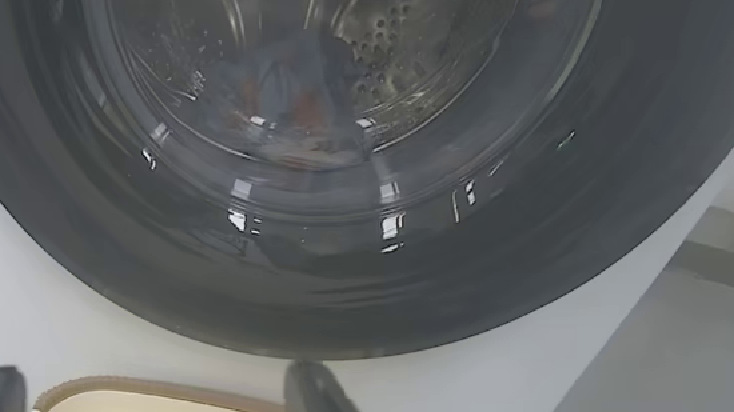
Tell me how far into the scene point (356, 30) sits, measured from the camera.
~41.0 centimeters.
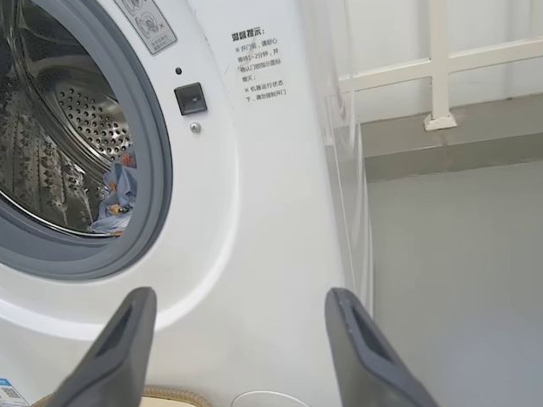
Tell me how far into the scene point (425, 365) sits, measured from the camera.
~55.8 centimeters.
